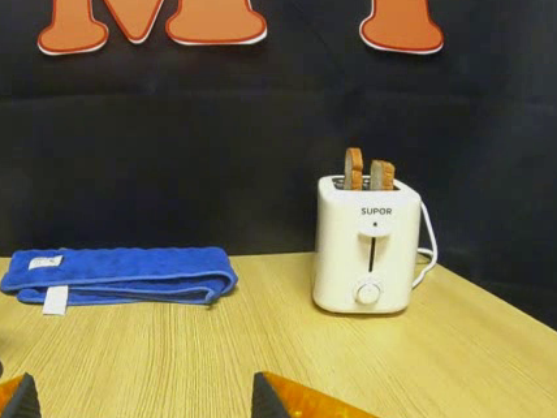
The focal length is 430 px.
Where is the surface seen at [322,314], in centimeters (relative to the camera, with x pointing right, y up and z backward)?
(6.2, -15.0, -52.0)

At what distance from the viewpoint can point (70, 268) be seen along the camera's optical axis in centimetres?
56.0

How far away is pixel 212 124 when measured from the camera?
2.156ft

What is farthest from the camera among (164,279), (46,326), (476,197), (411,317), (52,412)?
(476,197)

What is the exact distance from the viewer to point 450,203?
0.74 meters

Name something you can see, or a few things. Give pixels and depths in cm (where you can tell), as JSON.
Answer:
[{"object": "white toaster", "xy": [367, 245], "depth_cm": 49.0}, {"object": "wooden table", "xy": [475, 373]}, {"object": "folded blue towel", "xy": [117, 271], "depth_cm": 55.1}]

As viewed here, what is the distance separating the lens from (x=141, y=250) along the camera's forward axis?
0.66 meters

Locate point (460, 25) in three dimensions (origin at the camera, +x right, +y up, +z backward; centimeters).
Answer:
(36.6, 35.8, -64.7)

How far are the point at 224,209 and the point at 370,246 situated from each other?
29.6cm

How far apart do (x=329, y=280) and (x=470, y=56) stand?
52.7 cm

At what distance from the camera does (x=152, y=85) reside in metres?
0.62

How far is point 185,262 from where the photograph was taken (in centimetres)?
60.7

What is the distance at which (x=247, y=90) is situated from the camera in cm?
64.9

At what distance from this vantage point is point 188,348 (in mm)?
418

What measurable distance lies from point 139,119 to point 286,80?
0.830 feet

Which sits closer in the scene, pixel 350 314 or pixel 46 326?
pixel 46 326

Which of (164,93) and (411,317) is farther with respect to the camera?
(164,93)

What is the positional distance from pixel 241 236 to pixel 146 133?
255mm
